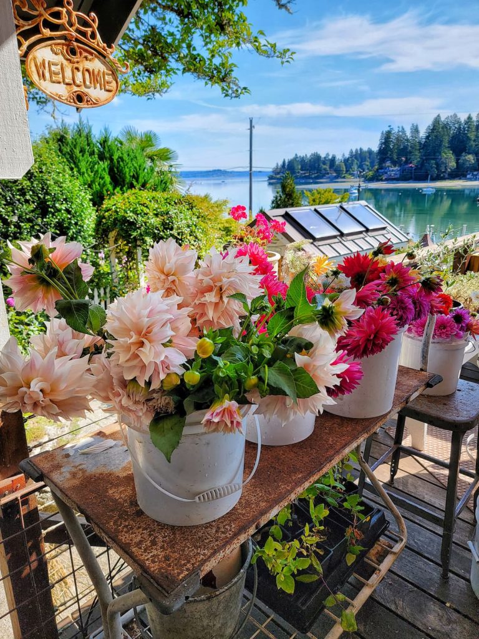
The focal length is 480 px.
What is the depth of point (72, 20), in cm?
200.1
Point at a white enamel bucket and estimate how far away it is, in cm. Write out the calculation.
Position in the image: (189, 473)
Endpoints: (135, 485), (258, 460)
Span in the image = √((258 - 135)² + (485 - 460)²) = 126 px
Physical span ≈ 22.6 cm
Distance from the camera = focal length × physical span / span in the image = 480 × 22.6 / 126 = 86.1 cm
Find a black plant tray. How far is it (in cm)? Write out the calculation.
Position in the image: (330, 563)
Endpoints: (272, 609), (378, 508)
Span in the image = √((378 - 272)² + (609 - 508)²) = 146 px
Physical span ≈ 44.0 cm
Distance from the camera = focal length × physical span / span in the image = 480 × 44.0 / 146 = 144.7 cm
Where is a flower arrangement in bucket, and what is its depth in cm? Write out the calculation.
Position in the image: (374, 320)
Endpoints: (367, 255), (372, 416)
Span in the image = √((372 - 367)² + (416 - 255)²) = 161 px
Physical span ≈ 38.5 cm
Distance from the camera = focal length × physical span / span in the image = 480 × 38.5 / 161 = 114.8 cm
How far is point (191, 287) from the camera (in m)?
0.831
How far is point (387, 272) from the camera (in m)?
1.168
